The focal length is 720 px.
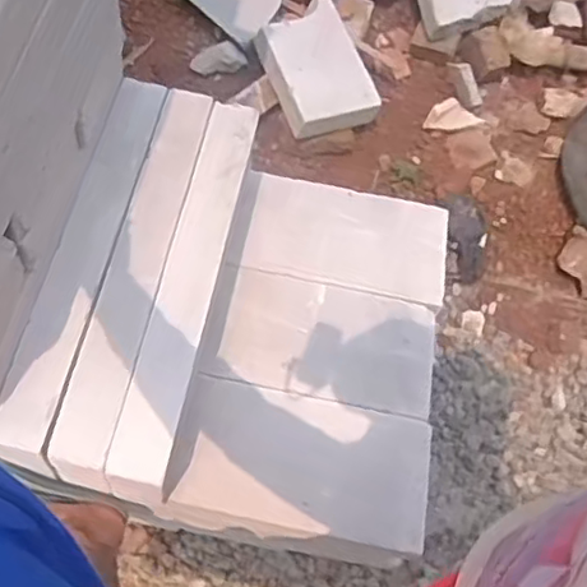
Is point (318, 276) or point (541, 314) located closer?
point (318, 276)

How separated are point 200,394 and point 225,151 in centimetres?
37.4

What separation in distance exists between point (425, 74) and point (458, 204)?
1.149 ft

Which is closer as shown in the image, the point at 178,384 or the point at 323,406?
the point at 178,384

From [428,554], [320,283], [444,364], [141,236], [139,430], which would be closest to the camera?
[139,430]

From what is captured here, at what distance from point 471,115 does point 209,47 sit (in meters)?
0.631

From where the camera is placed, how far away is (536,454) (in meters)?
1.510

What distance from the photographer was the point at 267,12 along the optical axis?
5.307ft

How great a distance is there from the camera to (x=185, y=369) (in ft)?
3.084

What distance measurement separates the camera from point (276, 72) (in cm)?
155.9

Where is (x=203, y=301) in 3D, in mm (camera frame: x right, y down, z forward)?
(-124, 11, 979)

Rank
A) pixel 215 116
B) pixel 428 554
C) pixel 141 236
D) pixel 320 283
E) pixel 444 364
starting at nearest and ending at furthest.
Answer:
1. pixel 141 236
2. pixel 215 116
3. pixel 320 283
4. pixel 428 554
5. pixel 444 364

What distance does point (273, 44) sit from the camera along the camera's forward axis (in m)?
1.550

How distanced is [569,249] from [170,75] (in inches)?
38.56

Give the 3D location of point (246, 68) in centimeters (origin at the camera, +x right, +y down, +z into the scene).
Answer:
(-11.0, -52.8, 166.8)

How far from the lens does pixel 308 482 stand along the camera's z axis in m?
1.095

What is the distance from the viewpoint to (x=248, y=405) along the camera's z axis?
112.4 centimetres

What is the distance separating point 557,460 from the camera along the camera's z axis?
1503 millimetres

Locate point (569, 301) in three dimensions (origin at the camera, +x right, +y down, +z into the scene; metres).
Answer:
(0.616, 0.016, 1.697)

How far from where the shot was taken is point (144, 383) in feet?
3.026

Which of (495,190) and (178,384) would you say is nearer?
(178,384)

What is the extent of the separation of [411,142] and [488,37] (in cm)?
28.9

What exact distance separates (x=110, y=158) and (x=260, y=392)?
0.425 metres
